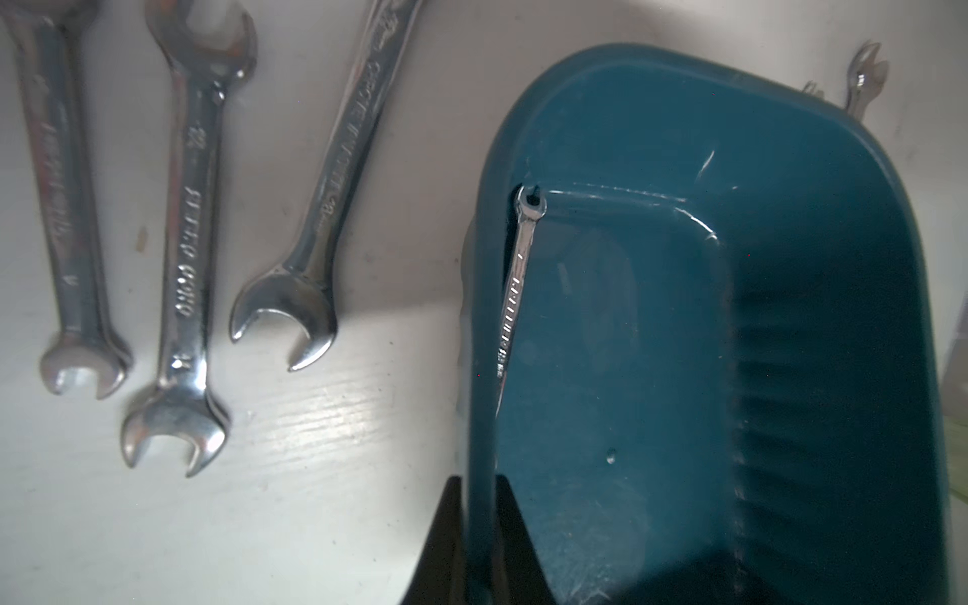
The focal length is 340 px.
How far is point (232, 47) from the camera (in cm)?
10.5
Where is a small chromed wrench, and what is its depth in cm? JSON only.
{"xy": [183, 412], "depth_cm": 12.1}
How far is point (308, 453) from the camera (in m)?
0.14
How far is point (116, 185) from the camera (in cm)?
10.2
